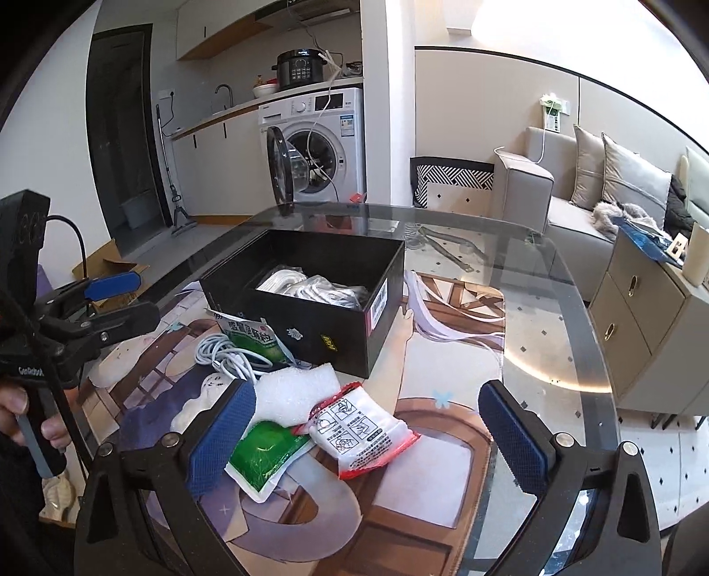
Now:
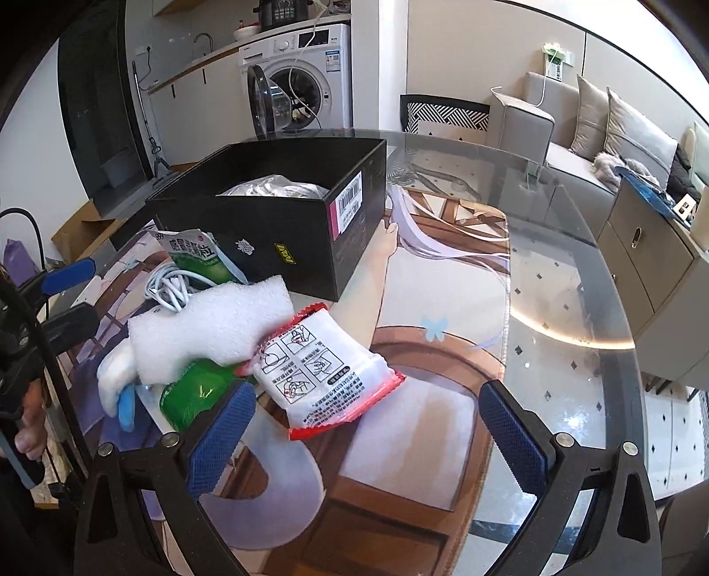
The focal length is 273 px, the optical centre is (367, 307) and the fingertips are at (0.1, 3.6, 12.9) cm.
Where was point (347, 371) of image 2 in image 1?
[380, 432]
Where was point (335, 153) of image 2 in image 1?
[363, 252]
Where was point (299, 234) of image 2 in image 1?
[341, 331]
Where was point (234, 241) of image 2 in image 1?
[285, 328]
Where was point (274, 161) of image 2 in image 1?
[308, 250]
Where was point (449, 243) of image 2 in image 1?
[455, 327]
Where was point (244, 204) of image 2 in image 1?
[297, 304]
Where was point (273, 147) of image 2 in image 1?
[309, 239]
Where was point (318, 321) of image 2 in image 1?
[356, 396]
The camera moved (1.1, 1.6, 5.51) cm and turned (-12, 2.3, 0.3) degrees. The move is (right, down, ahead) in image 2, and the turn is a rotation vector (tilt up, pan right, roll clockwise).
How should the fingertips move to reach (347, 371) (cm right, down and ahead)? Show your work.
In image 1: (380, 432)
Lens distortion: too large to triangulate
Depth ≈ 11.8 cm
Right of the camera = (x − centre x) × depth ÷ focal length = (347 − 367) × 11.8 ÷ 273 = -0.9 cm
Down from the camera = (y − centre y) × depth ÷ focal length = (371 − 307) × 11.8 ÷ 273 = 2.8 cm
Offset = (right, down, depth) − fingertips = (-0.9, 2.8, 11.8) − (0.1, 3.6, 12.9) = (-1.0, -0.8, -1.1) cm
If I closed now, would that point be between the fingertips? maybe
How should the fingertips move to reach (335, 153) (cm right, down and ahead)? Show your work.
In image 1: (363, 252)
Lens distortion: too large to triangulate
Depth ≈ 20.8 cm
Right of the camera ≈ -2.8 cm
Down from the camera ≈ -13.4 cm
Offset = (right, down, depth) − fingertips = (-2.8, -13.4, 20.8) − (0.1, 3.6, 12.9) = (-2.9, -17.0, 7.9) cm
If I closed now, would that point be between the fingertips? no
